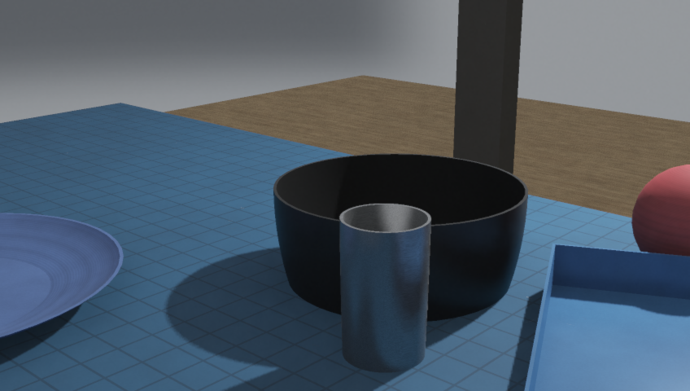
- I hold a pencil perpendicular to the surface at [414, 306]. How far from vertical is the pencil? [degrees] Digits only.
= 89
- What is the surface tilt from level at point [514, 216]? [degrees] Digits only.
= 89
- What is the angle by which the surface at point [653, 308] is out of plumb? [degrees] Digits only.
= 90
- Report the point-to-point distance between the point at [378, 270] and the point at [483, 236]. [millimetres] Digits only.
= 82
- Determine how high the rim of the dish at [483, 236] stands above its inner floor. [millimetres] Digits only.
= 53
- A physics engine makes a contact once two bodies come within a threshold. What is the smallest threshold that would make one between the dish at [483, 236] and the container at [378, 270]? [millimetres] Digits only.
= 6
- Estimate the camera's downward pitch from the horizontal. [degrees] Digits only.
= 17
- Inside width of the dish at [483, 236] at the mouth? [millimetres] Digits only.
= 142
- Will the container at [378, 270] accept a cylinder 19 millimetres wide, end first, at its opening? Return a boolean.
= true
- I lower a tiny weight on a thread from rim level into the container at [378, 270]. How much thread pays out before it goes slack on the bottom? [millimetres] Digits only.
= 62
